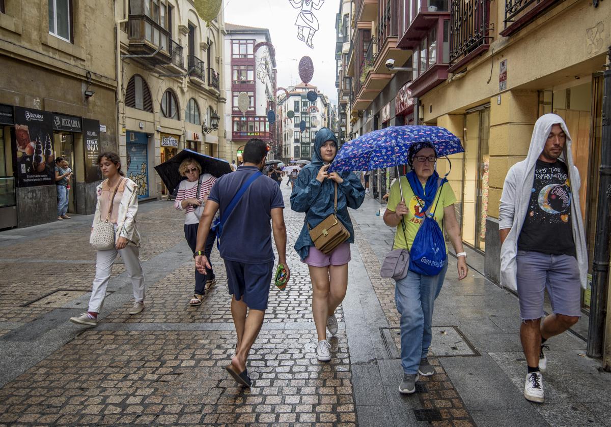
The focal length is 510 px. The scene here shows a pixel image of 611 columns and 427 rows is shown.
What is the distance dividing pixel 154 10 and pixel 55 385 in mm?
21079

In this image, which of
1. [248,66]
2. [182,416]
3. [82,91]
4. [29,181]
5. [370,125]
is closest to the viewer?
[182,416]

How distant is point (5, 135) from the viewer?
1277 centimetres

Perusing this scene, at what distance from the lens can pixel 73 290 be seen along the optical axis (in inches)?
262

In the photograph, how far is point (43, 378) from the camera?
3.97 m

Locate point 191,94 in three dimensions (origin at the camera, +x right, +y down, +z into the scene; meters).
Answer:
(-6.39, -6.70, 28.44)

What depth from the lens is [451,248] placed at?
9820 millimetres

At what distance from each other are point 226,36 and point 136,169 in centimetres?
4514

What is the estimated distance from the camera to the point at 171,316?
219 inches

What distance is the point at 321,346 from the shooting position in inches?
169

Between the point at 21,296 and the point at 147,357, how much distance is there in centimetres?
294

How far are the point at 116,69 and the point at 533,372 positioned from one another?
1793cm

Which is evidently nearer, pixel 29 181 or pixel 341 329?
pixel 341 329

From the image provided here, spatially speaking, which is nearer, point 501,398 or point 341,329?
point 501,398

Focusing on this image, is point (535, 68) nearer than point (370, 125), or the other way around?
point (535, 68)

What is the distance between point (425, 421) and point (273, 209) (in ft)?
6.04

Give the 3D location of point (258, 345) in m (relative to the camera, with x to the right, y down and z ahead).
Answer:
(-0.44, 1.22, 4.69)

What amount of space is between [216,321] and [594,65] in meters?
4.62

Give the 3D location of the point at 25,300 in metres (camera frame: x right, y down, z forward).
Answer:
(-3.41, 1.06, 6.17)

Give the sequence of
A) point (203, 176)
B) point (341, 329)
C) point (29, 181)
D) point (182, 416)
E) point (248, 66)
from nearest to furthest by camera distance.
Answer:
point (182, 416) → point (341, 329) → point (203, 176) → point (29, 181) → point (248, 66)

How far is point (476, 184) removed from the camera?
31.0 feet

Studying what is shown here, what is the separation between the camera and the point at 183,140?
2694 cm

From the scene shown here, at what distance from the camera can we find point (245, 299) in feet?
13.0
